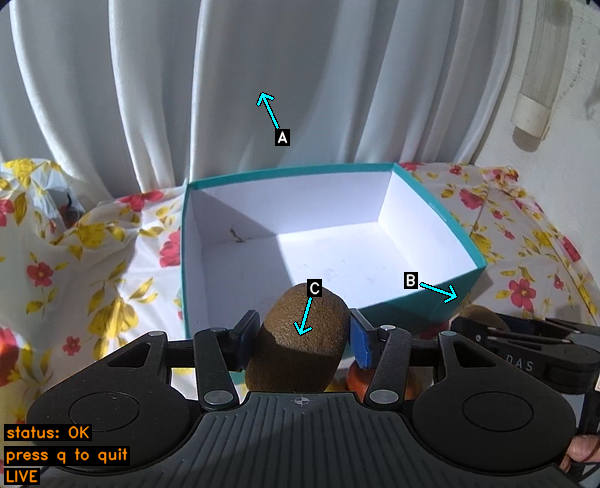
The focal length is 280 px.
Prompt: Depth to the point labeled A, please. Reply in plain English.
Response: Depth: 0.405 m.

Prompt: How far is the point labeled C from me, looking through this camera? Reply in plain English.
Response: The depth is 0.120 m.

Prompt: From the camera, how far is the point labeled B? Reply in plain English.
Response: 0.254 m or so.

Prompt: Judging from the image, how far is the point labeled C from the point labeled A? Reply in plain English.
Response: Estimated: 0.410 m.

